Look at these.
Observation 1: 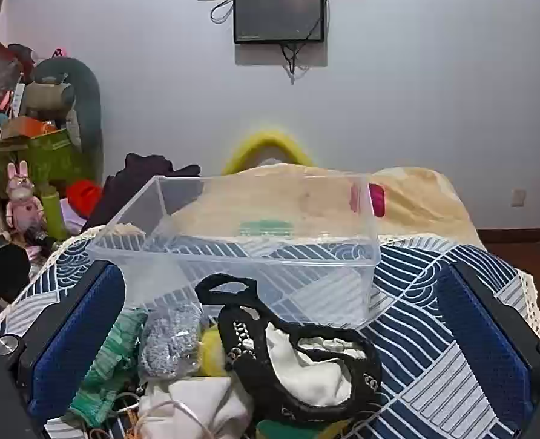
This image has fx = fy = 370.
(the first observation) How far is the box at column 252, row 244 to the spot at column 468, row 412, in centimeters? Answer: I'd say 29.8 cm.
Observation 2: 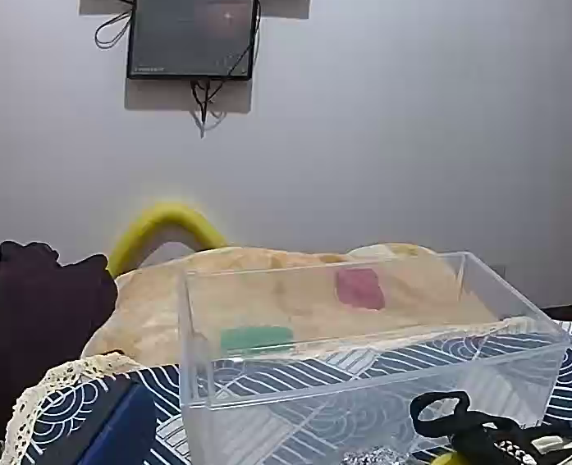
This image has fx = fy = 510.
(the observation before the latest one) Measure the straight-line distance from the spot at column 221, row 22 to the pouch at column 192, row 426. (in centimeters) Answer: The distance is about 167.7 cm.
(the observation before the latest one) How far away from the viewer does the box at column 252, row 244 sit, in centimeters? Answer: It's roughly 44.1 cm from the lens.
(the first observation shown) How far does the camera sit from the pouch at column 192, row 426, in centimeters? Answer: The pouch at column 192, row 426 sits about 21.2 cm away.
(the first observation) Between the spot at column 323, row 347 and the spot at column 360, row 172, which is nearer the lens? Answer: The spot at column 323, row 347 is the nearer one.
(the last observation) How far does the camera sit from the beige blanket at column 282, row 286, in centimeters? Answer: 41.3 cm, roughly.
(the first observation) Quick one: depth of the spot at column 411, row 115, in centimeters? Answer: That's 156.8 cm.
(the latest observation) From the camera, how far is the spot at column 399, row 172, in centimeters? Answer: Around 178.2 cm.
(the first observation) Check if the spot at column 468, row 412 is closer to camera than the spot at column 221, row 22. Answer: Yep.
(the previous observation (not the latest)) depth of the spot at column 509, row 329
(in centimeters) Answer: The spot at column 509, row 329 sits about 7.8 cm away.
